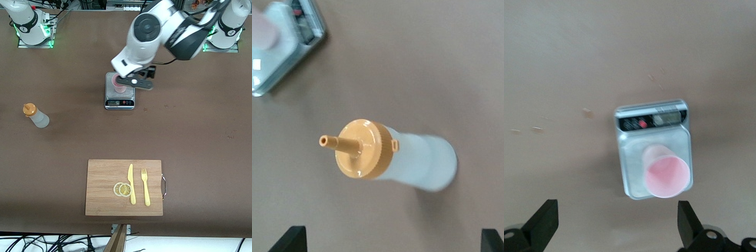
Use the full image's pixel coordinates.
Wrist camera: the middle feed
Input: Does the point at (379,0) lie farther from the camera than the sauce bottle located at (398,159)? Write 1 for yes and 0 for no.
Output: 1
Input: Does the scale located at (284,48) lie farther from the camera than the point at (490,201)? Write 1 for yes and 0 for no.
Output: 1
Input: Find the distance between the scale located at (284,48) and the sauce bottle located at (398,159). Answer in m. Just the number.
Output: 0.401
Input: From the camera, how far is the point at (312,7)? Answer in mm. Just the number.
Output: 582
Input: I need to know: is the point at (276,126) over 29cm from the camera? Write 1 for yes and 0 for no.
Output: 1
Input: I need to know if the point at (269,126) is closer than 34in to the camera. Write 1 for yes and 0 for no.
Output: 1
